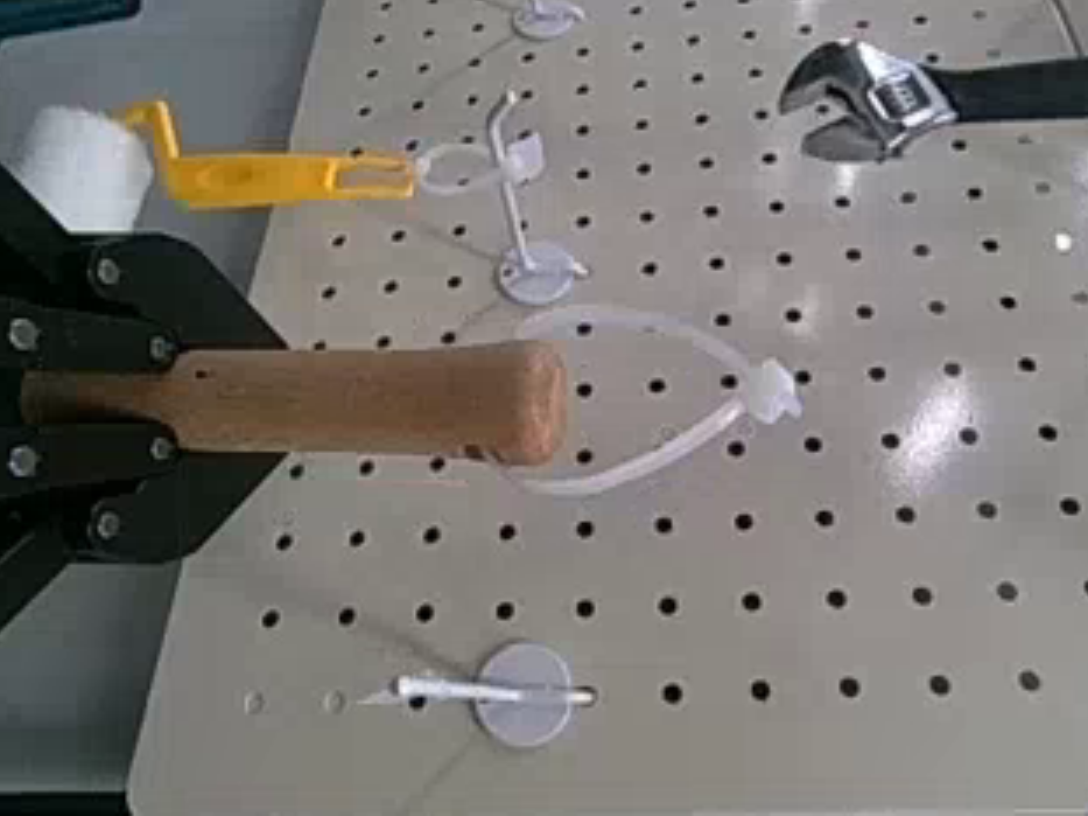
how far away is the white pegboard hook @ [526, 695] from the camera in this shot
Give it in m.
0.249

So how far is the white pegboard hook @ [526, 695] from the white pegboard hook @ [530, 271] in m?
0.174

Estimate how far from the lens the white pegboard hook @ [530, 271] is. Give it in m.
0.330

